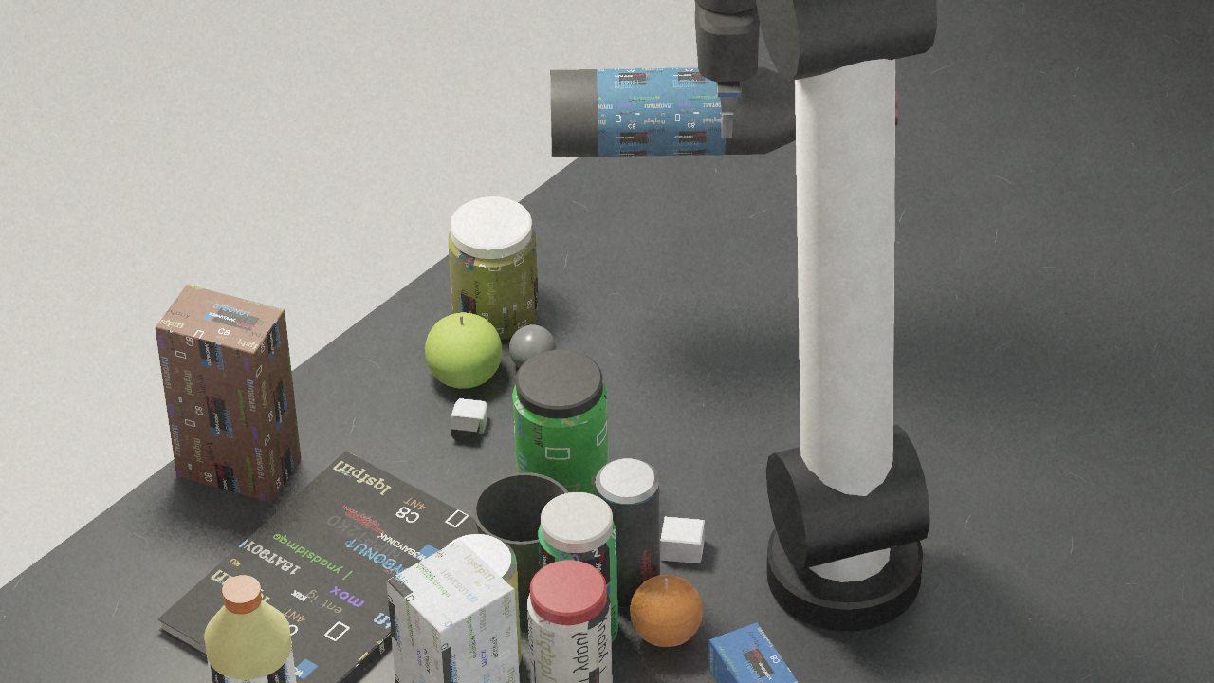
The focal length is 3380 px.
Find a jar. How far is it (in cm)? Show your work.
Position in the image: (569, 624)
Edges: (528, 622), (610, 620)
Apparent size = √((610 − 528)² + (622 − 620)²) = 82 px
Actual size ≈ 6.5 cm
Depth = focal length × actual size / apparent size = 3380 × 6.5 / 82 = 267.9 cm
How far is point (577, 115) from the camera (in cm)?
290.2
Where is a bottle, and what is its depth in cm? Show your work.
Position in the image: (667, 113)
Edges: (672, 68), (673, 155)
Apparent size = √((673 − 672)² + (155 − 68)²) = 87 px
Actual size ≈ 7.4 cm
Depth = focal length × actual size / apparent size = 3380 × 7.4 / 87 = 287.5 cm
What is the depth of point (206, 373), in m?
2.89
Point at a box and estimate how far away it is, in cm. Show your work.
Position in the image: (229, 392)
Edges: (166, 400), (292, 386)
Apparent size = √((292 − 166)² + (400 − 386)²) = 127 px
Actual size ≈ 10.9 cm
Depth = focal length × actual size / apparent size = 3380 × 10.9 / 127 = 290.1 cm
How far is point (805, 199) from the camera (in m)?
2.62
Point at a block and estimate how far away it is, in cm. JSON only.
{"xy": [682, 540], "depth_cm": 289.3}
